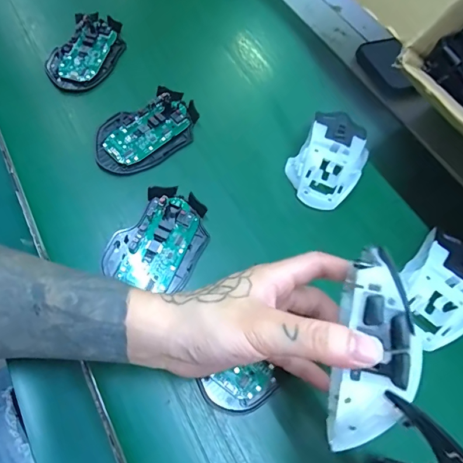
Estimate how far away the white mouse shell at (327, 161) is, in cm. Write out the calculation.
Opposite edges: (353, 121), (302, 203)
True size ≈ 9.5 cm
Size in the image = √((353 - 302)² + (203 - 121)²) = 97 px
Focal length ≈ 370 px
Depth = focal length · true size / size in the image = 370 · 9.5 / 97 = 36.2 cm
